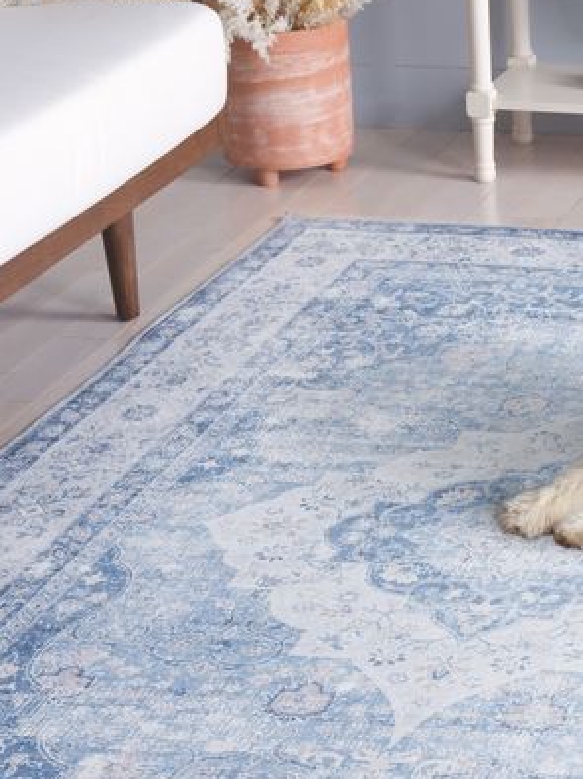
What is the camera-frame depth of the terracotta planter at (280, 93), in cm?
438.3
